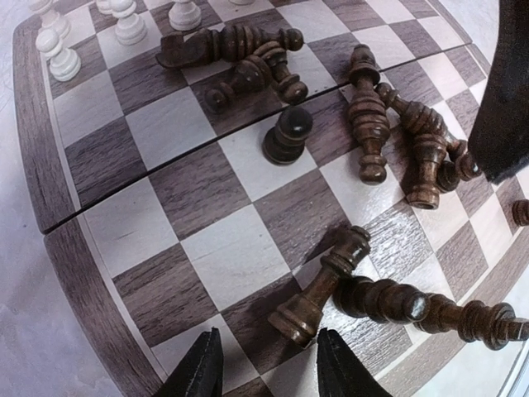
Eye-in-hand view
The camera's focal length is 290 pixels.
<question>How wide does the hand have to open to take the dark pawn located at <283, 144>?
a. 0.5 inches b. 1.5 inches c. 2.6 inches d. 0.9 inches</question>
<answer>a</answer>
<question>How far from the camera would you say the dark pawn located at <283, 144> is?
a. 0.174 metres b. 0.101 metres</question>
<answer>b</answer>
